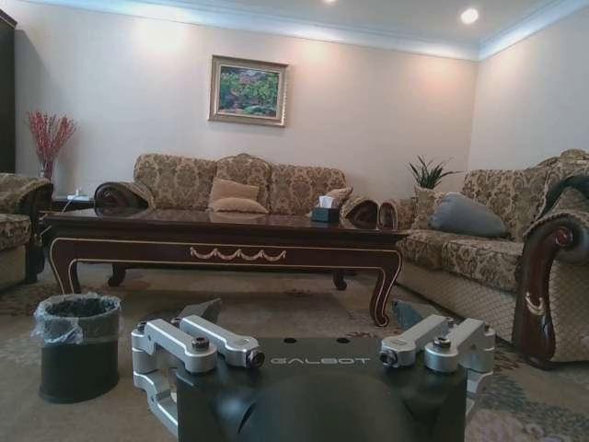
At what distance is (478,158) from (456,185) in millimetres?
375

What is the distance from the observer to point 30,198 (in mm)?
2143

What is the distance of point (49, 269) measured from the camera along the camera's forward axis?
8.344 feet

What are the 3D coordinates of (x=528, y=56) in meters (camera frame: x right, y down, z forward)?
(2.294, -1.607, 3.428)

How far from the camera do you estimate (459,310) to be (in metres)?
2.019

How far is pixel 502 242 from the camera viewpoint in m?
2.096

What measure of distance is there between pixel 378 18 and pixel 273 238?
3106 millimetres

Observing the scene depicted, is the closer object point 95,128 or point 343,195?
point 343,195

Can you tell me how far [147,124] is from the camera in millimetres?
3614

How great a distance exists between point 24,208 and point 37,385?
4.430ft

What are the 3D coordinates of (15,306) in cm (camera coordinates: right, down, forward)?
(-142.3, 42.8, 184.8)

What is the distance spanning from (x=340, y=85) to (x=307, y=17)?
762 mm

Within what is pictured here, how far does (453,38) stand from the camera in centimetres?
400.0

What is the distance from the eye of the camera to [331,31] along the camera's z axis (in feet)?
12.530

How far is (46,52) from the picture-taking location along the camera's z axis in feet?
11.184

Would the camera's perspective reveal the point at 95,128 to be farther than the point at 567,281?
Yes

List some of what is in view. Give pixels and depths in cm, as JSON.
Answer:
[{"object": "bin", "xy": [79, 345], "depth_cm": 107.0}, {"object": "table", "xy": [222, 238], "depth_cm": 170.9}]
